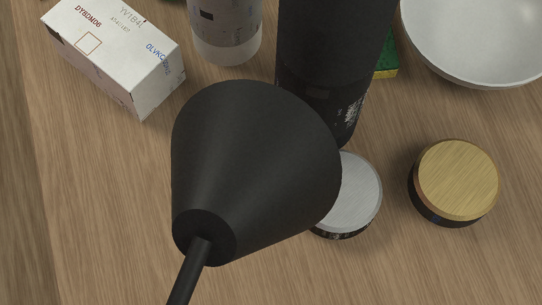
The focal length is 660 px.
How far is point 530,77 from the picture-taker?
68.3cm

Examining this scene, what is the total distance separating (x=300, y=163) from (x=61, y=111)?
1.241ft

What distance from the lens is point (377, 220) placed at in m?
0.660

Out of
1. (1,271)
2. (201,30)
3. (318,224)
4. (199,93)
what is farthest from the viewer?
(1,271)

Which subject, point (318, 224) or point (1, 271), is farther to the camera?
point (1, 271)

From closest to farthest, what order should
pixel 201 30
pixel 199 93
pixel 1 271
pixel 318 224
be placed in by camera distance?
1. pixel 199 93
2. pixel 318 224
3. pixel 201 30
4. pixel 1 271

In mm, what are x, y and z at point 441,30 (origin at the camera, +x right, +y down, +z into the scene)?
(189, -135, 738)

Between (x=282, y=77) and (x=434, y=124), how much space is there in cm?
20.9

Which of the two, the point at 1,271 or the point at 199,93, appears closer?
the point at 199,93

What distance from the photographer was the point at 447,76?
66.9cm

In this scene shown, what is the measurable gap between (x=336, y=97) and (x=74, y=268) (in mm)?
300

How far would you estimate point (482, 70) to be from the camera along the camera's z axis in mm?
719

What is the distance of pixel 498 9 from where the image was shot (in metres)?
0.748

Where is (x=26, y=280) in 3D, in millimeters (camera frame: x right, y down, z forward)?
(-525, 274, 1424)

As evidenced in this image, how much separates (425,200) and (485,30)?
8.99 inches

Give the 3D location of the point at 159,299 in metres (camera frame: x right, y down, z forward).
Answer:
(-0.105, 0.139, 0.627)

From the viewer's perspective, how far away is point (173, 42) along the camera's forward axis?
2.129ft

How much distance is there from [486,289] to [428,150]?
0.143 m

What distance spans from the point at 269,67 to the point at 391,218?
207mm

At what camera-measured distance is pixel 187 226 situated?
1.240 feet

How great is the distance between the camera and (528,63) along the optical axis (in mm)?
710

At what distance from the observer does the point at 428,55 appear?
0.715 metres
